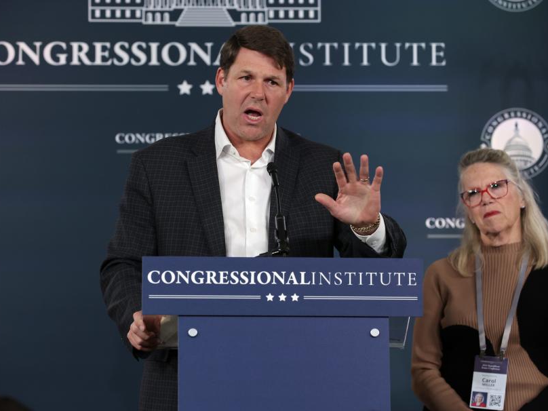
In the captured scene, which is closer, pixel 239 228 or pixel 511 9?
pixel 239 228

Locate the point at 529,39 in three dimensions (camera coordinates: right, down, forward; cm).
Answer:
(141, -92, 884)

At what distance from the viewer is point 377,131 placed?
8.78 m

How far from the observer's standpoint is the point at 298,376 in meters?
3.60

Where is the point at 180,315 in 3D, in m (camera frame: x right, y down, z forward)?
(-0.21, 0.25, 3.59)

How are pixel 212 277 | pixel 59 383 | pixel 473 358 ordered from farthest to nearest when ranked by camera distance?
pixel 59 383 > pixel 473 358 > pixel 212 277

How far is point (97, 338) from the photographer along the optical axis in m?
8.47

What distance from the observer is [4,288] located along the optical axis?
8.52 meters

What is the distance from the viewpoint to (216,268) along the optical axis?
357 centimetres

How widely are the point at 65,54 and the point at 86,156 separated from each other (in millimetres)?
574

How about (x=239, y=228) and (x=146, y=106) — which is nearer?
(x=239, y=228)

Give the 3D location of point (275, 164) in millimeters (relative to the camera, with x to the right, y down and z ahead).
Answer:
(5, -130, 5086)

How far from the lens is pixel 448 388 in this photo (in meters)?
6.09

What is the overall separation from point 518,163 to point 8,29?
9.46 ft

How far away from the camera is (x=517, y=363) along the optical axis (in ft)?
19.6

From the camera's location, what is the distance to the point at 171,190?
4.98 meters

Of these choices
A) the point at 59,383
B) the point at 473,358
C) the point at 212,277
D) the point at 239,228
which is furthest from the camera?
the point at 59,383

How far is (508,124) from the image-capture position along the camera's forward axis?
877 centimetres

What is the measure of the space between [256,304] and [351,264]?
235mm

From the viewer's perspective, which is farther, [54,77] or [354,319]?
[54,77]

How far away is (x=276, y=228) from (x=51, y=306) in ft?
14.8

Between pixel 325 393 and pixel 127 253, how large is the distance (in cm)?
135

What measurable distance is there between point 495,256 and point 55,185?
2943 millimetres
